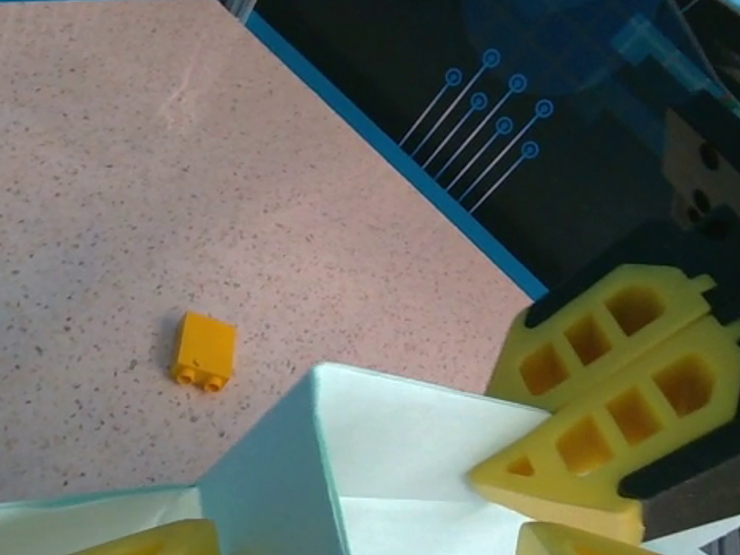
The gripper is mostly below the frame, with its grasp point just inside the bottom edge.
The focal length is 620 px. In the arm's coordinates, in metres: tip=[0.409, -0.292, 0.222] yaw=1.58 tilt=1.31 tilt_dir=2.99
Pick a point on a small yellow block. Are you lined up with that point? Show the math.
Small yellow block: at (206, 342)
Going straight down, the gripper lands: below the image
Error right in the image ≈ 0.009 m
Error up in the image ≈ 0.200 m
Image right, in the arm's axes = (cos(yaw), sin(yaw)) = (cos(1.58), sin(1.58)) = (-0.009, 1.000)
Image up, in the arm's axes = (-sin(yaw), cos(yaw)) = (-1.000, -0.009)
Move = error right × image right + error up × image up = 0.009 × (-0.009, 1.000) + 0.200 × (-1.000, -0.009) = (-0.200, 0.007) m
Target = tip + move = (0.409, -0.292) + (-0.200, 0.007) = (0.209, -0.285) m
Length of the move = √((-0.200)² + 0.007²) = 0.200 m
Lined up (within 0.02 m)? 0.200 ≥ 0.02, so no
